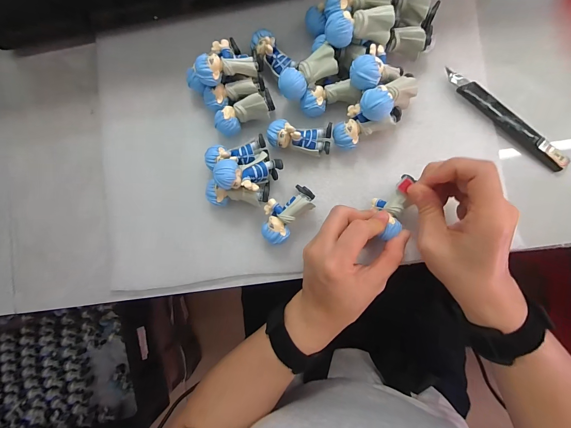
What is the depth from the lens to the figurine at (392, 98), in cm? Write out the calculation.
Opposite edges: (360, 111), (417, 88)
Physical size parallel to the image plane ≈ 5.6 cm
Apparent size = sqrt((417 - 360)^2 + (111 - 88)^2) = 61 px
Focal length ≈ 290 px
Distance = focal length * physical size / apparent size = 290 * 5.6 / 61 = 26.6 cm
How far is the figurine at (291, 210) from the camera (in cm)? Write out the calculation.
Opposite edges: (307, 187), (264, 238)
Physical size parallel to the image plane ≈ 6.6 cm
Apparent size = sqrt((307 - 264)^2 + (238 - 187)^2) = 67 px
Distance = focal length * physical size / apparent size = 290 * 6.6 / 67 = 28.6 cm
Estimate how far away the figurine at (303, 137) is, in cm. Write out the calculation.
Opposite edges: (266, 134), (331, 139)
Physical size parallel to the image plane ≈ 6.4 cm
Apparent size = sqrt((331 - 266)^2 + (139 - 134)^2) = 65 px
Distance = focal length * physical size / apparent size = 290 * 6.4 / 65 = 28.6 cm
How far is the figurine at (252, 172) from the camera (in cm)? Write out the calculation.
Opposite edges: (212, 170), (282, 168)
Physical size parallel to the image plane ≈ 6.5 cm
Apparent size = sqrt((282 - 212)^2 + (170 - 168)^2) = 70 px
Distance = focal length * physical size / apparent size = 290 * 6.5 / 70 = 26.9 cm
